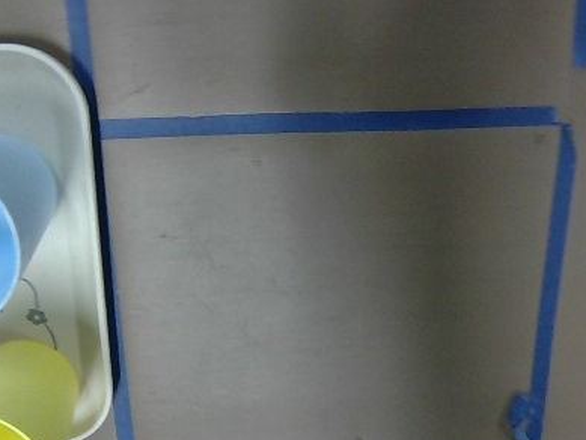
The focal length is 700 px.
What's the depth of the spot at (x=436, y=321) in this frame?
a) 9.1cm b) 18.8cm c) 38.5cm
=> c
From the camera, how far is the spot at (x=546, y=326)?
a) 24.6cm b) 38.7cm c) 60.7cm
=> b
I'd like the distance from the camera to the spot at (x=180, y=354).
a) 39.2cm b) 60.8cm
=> a
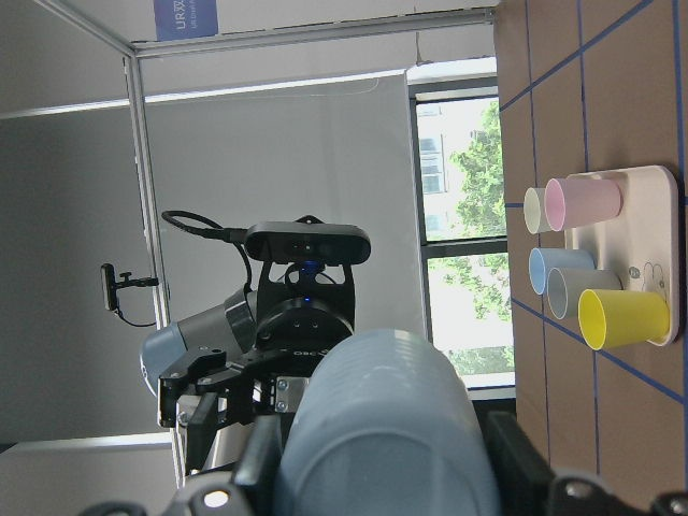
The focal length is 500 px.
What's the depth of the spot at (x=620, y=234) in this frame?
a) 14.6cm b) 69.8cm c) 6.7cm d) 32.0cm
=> b
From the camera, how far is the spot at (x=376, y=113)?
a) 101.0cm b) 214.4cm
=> b
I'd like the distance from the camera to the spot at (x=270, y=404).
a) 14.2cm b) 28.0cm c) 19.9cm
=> b
